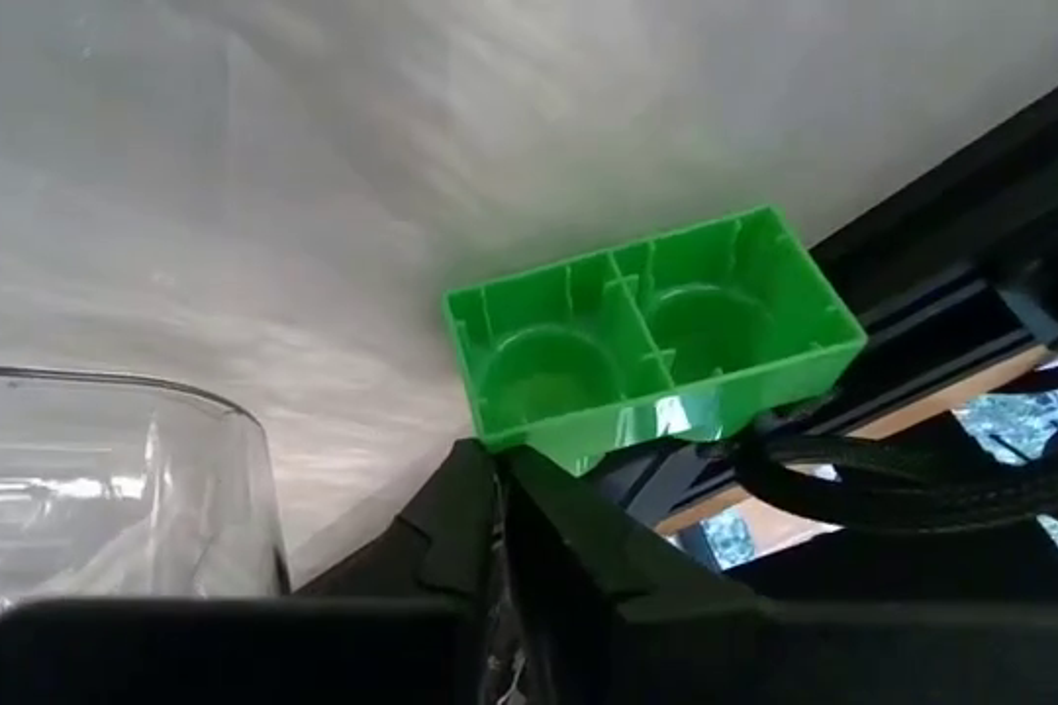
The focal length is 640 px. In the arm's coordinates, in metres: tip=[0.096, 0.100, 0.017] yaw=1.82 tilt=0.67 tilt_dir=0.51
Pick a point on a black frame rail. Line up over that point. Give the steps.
Black frame rail: pixel (912, 255)
Spot straight below the gripper: (466, 341)
Gap right in the picture: about 0.079 m
Gap up in the picture: about 0.017 m
Picture right, in the arm's axes = (cos(yaw), sin(yaw)) = (cos(1.82), sin(1.82)) = (-0.247, 0.969)
Picture up, in the arm's axes = (-sin(yaw), cos(yaw)) = (-0.969, -0.247)
Move = gap right * picture right + gap up * picture up = 0.079 * (-0.247, 0.969) + 0.017 * (-0.969, -0.247) = (-0.036, 0.072) m
Goal = tip + move = (0.096, 0.100) + (-0.036, 0.072) = (0.060, 0.172) m
Length of the move = sqrt((-0.036)^2 + 0.072^2) = 0.080 m
Lined up before moving (within 0.02 m)? 0.080 >= 0.02, so no
